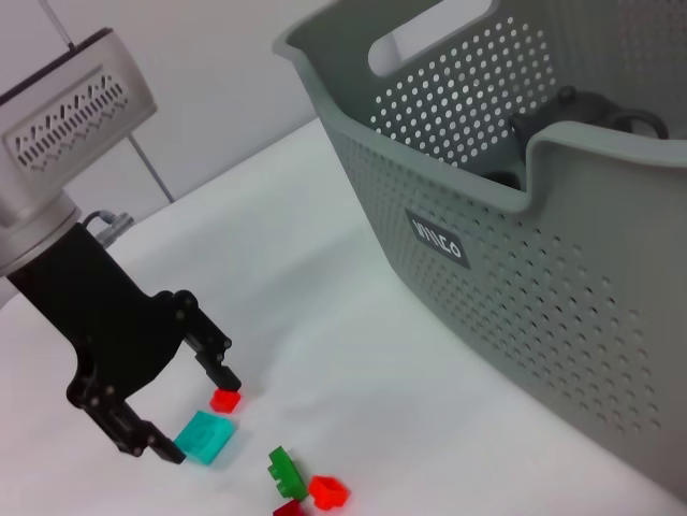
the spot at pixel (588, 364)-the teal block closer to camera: the spot at pixel (588, 364)
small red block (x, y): (223, 401)
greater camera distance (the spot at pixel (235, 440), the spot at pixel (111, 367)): the spot at pixel (235, 440)
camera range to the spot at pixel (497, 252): 28.0 centimeters
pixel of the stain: stain not found
